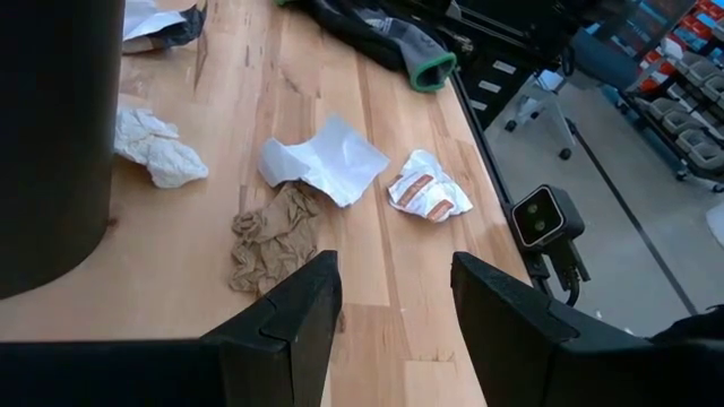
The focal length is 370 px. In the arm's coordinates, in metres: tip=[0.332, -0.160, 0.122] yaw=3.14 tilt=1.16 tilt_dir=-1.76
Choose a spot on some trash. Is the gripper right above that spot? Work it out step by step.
Trash: at (425, 193)
Spot straight below the gripper: (293, 393)
Offset right in the image ≈ 0.084 m
Offset up in the image ≈ 0.160 m
Image right, in the arm's axes = (cos(yaw), sin(yaw)) = (cos(3.14), sin(3.14)) = (-1.000, 0.002)
Image up, in the arm's axes = (-sin(yaw), cos(yaw)) = (-0.002, -1.000)
Move = offset right × image right + offset up × image up = 0.084 × (-1.000, 0.002) + 0.160 × (-0.002, -1.000) = (-0.084, -0.160) m
Target = tip + move = (0.332, -0.160) + (-0.084, -0.160) = (0.248, -0.320) m
Length of the move = √((-0.084)² + (-0.160)²) = 0.181 m
Lined up (within 0.02 m)? 0.181 ≥ 0.02, so no
